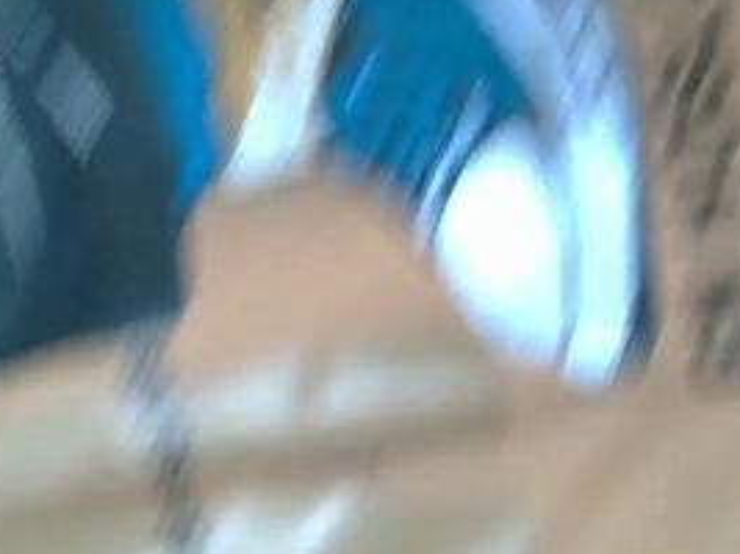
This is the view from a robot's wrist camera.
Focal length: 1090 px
(1) Which of these is closer to the viewer: pixel [627, 106] or pixel [630, 533]? Use a full sentence.
Solution: From the camera's viewpoint, the closer of pixel [627, 106] and pixel [630, 533] is pixel [627, 106].
(2) how far away is pixel [336, 275] from the camera in this shot
Report lengths in inches. Use a full sentence.
Solution: The distance between the camera and pixel [336, 275] comes out to 5.5in.
(3) Is it more than 2in from the camera to pixel [189, 184]?
Solution: yes
(4) Pixel [392, 414] is how far from the camera? Report lengths in inches. Use a full sentence.
Solution: From the viewpoint of this photo, pixel [392, 414] is 5.8in away.
(5) Say the depth of pixel [184, 95]. Report lengths in inches. Use a full sentence.
Solution: The depth of pixel [184, 95] is 5.3in.
